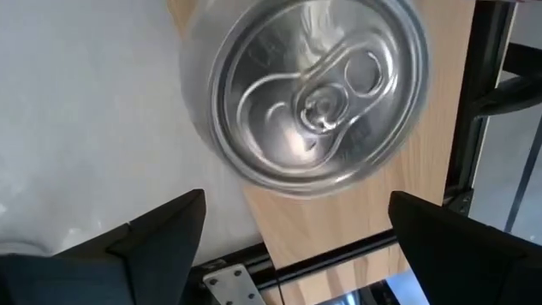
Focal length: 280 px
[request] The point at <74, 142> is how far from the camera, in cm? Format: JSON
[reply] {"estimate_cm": 22}
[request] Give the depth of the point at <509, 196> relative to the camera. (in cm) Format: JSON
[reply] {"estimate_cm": 187}
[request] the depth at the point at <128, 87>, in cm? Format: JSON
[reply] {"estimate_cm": 21}
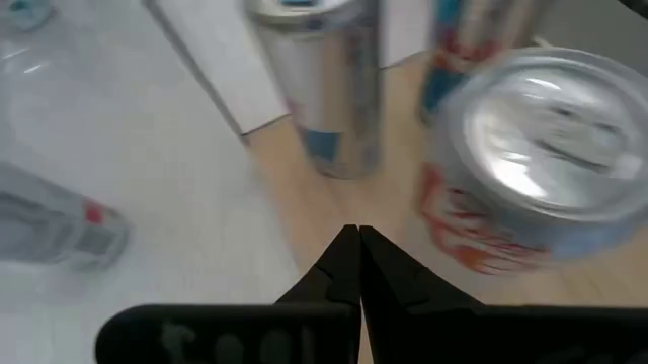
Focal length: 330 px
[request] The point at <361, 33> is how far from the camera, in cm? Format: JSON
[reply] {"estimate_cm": 11}
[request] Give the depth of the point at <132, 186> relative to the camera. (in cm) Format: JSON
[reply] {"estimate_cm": 30}
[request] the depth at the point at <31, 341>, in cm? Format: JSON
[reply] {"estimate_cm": 25}
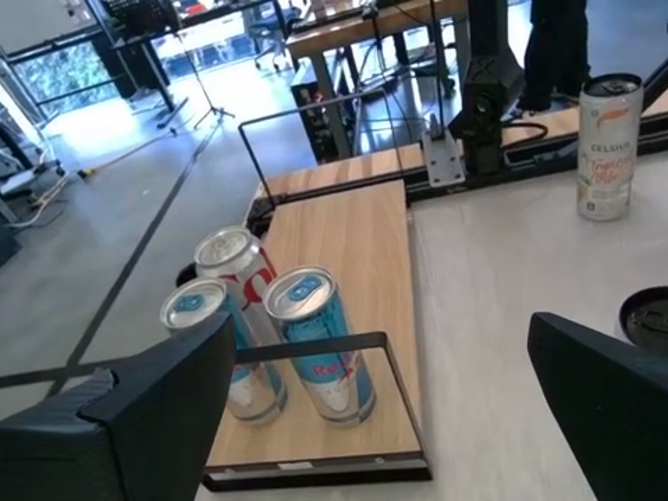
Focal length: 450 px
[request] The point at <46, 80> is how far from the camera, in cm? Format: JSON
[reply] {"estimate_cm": 408}
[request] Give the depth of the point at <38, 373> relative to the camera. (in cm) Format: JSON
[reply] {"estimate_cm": 195}
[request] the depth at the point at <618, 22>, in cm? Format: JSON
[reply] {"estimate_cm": 300}
